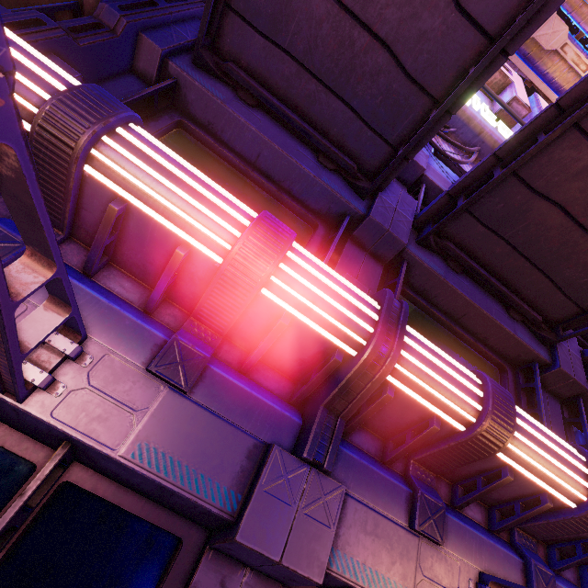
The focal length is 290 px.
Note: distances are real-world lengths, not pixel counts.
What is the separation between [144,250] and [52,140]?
3.54 feet

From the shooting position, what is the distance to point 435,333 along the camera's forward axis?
590cm

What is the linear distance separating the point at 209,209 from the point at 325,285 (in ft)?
4.33

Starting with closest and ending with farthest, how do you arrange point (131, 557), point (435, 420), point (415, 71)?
1. point (131, 557)
2. point (435, 420)
3. point (415, 71)

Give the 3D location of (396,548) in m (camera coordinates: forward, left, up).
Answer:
(2.99, -1.04, -2.59)

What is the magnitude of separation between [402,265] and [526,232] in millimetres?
2218

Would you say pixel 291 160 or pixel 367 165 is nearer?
pixel 291 160

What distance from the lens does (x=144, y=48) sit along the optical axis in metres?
4.53

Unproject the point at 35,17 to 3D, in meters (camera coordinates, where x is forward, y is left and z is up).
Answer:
(3.40, 2.99, 3.20)

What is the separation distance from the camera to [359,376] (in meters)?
2.93

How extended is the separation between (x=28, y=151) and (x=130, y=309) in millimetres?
2087

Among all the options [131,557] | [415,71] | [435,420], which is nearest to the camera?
[131,557]

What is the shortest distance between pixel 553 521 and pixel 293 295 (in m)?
4.33

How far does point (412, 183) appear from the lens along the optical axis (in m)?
7.41

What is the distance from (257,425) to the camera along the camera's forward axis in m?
2.87

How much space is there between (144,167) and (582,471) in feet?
19.3

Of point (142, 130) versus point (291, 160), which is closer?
point (142, 130)

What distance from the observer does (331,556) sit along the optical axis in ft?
8.82

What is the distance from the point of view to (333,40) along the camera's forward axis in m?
4.39

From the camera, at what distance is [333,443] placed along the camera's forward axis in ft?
9.36

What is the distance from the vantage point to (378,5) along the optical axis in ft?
13.0

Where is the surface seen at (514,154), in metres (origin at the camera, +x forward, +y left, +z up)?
(4.50, -3.37, 2.13)
